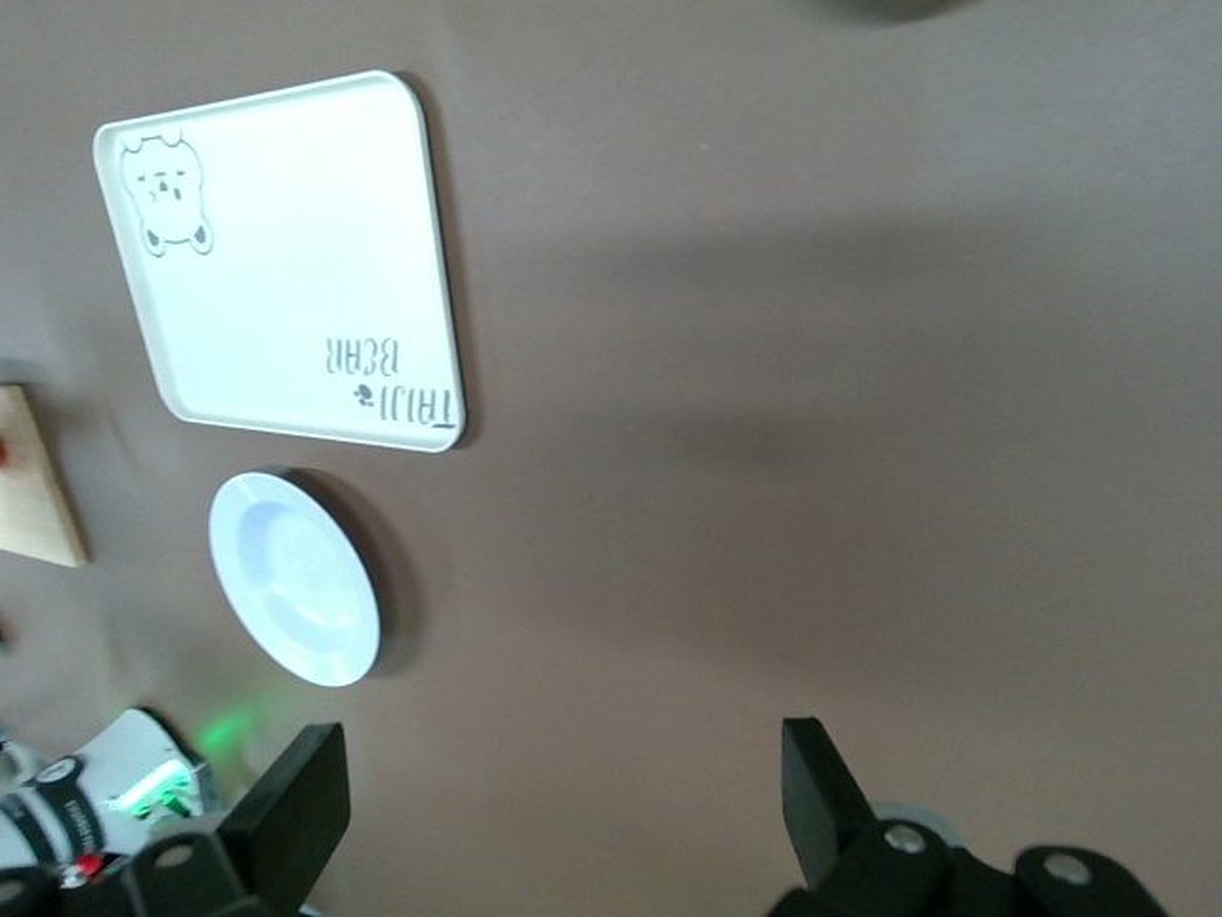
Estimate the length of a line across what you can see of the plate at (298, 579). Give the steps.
Real size: about 21.9 cm
Edge pixels: (229, 482), (360, 679)
Apparent size = sqrt((360 - 229)^2 + (679 - 482)^2) = 237 px
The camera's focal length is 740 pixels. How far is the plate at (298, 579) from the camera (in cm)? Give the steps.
Distance from the camera = focal length * real size / apparent size = 740 * 21.9 / 237 = 68.4 cm
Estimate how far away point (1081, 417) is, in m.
0.361
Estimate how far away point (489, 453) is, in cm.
55.7
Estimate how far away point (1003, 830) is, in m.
0.453
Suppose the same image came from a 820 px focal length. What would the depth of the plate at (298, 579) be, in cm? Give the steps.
Distance from the camera = focal length * real size / apparent size = 820 * 21.9 / 237 = 75.8 cm
